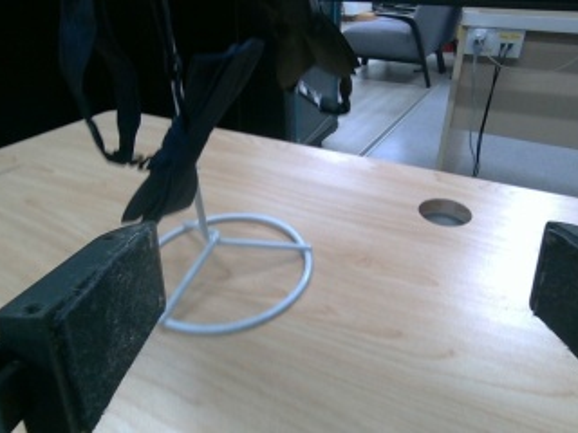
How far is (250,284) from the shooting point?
29.5 cm

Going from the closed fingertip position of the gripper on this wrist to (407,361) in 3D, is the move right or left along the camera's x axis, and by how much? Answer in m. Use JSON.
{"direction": "right", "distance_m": 0.055}

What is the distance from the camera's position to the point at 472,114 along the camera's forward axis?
1362 mm

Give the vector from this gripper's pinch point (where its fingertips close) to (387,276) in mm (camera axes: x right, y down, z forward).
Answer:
(58, 39, 182)

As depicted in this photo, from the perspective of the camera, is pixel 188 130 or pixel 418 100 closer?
pixel 188 130

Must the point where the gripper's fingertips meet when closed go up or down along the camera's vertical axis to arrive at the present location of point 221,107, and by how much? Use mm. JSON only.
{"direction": "up", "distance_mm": 58}

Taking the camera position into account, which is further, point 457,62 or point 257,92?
point 257,92

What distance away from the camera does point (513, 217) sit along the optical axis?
0.352 metres

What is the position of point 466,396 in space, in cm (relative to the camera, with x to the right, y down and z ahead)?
(9.9, 10.0, 21.1)

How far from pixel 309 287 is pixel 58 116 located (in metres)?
1.240

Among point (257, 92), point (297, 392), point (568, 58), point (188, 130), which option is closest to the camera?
point (188, 130)

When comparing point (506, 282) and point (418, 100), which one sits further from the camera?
point (418, 100)

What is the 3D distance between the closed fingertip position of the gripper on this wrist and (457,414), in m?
0.154

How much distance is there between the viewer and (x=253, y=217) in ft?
1.188

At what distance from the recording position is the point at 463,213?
360 millimetres

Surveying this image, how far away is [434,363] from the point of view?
23.0cm

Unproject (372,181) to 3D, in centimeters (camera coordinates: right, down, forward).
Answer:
(9.1, -3.8, 41.9)

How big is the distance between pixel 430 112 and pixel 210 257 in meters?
2.585

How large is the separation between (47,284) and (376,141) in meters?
2.268

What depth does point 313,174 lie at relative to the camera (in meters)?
0.437

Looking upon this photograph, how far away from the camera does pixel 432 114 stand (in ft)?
8.401

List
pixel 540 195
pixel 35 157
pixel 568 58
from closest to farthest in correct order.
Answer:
pixel 540 195, pixel 35 157, pixel 568 58

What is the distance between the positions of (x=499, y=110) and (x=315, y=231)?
1.251 m

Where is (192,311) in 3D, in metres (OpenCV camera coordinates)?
(-0.066, 0.065, 0.275)

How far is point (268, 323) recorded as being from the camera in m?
0.262

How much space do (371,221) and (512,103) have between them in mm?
1207

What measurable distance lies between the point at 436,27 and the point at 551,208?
3359 millimetres
